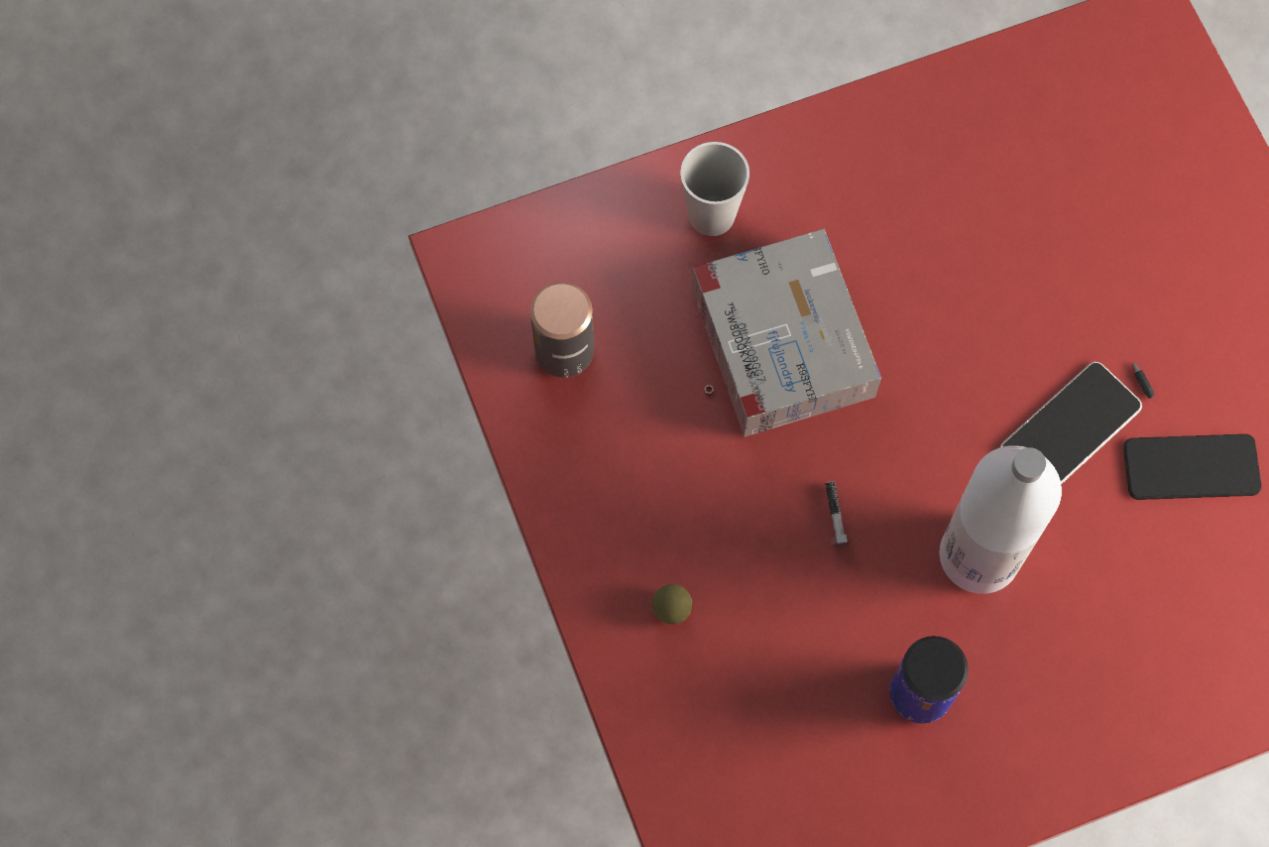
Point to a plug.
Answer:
(1143, 381)

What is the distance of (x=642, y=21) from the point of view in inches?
140.00

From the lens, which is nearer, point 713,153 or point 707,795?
point 707,795

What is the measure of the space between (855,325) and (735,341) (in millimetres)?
132

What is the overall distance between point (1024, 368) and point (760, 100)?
1.230 meters

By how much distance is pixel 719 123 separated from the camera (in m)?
3.493

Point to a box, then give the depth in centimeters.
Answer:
(784, 332), 233.9 centimeters

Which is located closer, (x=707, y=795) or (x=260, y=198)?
(x=707, y=795)

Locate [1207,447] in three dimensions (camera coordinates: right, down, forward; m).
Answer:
(0.627, 0.027, 2.351)

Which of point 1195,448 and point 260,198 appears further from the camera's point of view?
point 260,198

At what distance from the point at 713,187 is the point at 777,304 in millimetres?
180

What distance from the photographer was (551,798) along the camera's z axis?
3125mm

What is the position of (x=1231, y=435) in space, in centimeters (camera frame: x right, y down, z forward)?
(65.5, 1.4, 235.6)

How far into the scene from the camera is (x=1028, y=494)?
2.052 metres

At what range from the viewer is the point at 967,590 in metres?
2.304

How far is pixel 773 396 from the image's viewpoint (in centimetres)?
231.4

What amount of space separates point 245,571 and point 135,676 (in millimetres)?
223

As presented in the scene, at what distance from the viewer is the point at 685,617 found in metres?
2.269

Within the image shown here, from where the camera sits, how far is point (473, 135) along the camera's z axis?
3.485m
